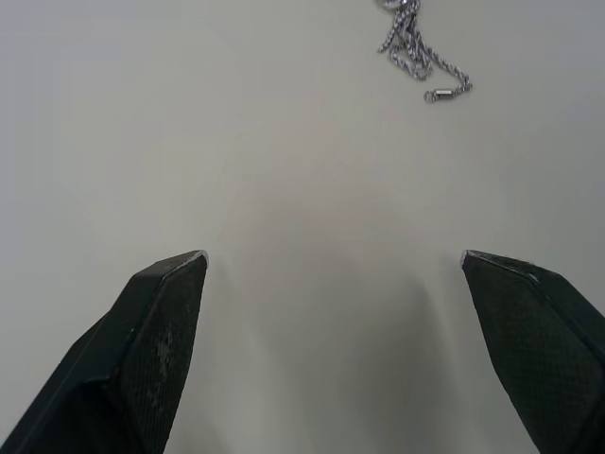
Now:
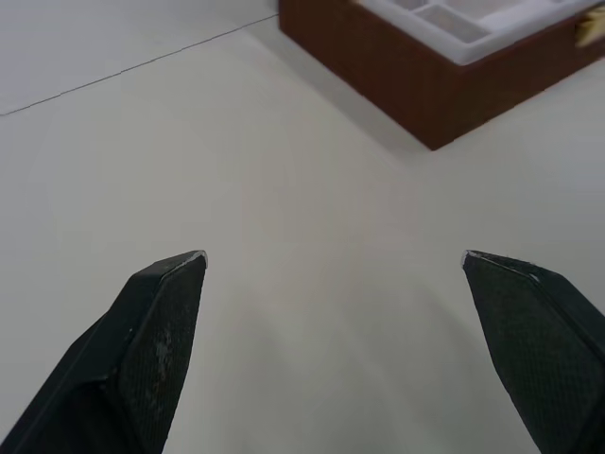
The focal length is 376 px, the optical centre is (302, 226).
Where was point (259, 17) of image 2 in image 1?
out of view
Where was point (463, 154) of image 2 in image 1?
out of view
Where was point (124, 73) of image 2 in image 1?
out of view
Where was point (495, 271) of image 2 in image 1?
on the gripper
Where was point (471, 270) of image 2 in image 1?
on the gripper
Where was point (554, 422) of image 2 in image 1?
on the gripper
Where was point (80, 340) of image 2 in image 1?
on the gripper
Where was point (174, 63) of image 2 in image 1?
out of view
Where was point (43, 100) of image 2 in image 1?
out of view
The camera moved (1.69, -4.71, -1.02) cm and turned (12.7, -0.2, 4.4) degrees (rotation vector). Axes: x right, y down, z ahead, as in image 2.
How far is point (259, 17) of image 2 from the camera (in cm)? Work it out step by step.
Same point in image 1: out of view, so can't triangulate
Estimated depth ≈ 31.0 cm
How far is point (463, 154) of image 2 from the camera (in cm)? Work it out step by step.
Same point in image 1: out of view, so can't triangulate
Estimated depth ≈ 22.4 cm
